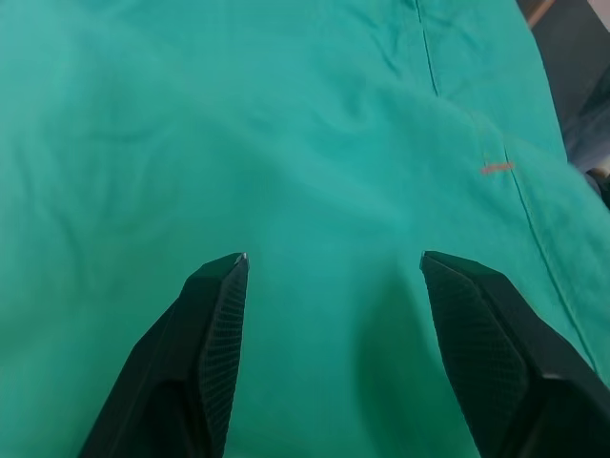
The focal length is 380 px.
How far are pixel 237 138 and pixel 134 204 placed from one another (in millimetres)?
43

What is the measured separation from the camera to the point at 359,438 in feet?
0.300

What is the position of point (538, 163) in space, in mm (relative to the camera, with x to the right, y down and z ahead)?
(79, -23, 128)

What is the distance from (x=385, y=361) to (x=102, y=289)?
87 millimetres

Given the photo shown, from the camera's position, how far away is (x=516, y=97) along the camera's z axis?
154 millimetres

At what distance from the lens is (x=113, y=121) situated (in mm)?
141

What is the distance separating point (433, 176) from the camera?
13.3 cm

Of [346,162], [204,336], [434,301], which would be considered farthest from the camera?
[346,162]

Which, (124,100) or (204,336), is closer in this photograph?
(204,336)

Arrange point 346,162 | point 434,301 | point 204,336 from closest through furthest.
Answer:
point 204,336
point 434,301
point 346,162

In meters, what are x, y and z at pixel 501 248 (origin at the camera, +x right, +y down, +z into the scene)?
(0.061, 0.005, 0.117)

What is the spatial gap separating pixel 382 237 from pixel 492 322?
0.054 m

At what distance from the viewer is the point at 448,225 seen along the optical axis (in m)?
0.123

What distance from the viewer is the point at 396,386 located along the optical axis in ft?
0.327

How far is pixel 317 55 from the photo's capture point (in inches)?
6.46

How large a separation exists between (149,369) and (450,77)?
15.9 cm

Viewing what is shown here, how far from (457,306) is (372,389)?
0.110ft

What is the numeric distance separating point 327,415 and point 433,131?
0.342 feet

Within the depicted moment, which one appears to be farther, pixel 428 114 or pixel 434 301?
pixel 428 114

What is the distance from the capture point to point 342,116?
0.143 m

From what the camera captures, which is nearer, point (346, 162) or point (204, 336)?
point (204, 336)

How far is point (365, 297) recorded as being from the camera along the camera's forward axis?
11.2 centimetres

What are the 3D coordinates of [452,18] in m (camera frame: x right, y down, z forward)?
(0.071, -0.104, 0.182)
